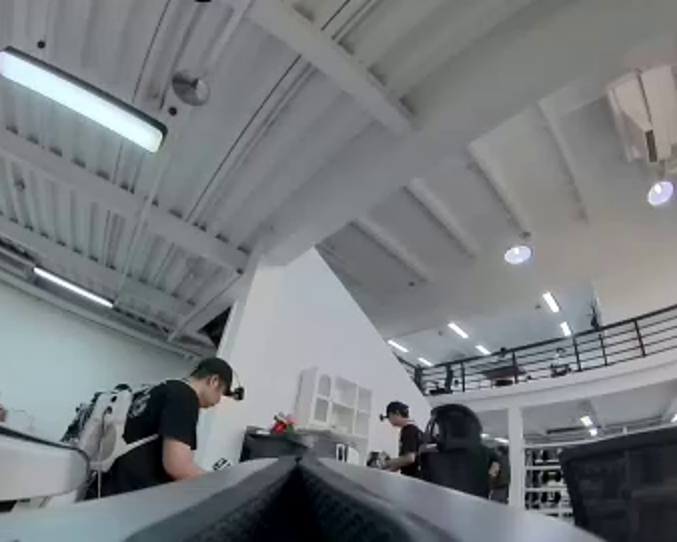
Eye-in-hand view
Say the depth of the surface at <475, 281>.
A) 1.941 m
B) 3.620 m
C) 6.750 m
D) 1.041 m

C

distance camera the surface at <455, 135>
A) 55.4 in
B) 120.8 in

A

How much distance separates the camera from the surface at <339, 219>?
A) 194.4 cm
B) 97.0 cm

A

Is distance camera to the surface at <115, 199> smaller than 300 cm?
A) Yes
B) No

A

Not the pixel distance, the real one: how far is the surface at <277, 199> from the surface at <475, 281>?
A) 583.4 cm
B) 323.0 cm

A

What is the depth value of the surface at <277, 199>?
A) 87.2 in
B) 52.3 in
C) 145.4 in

A

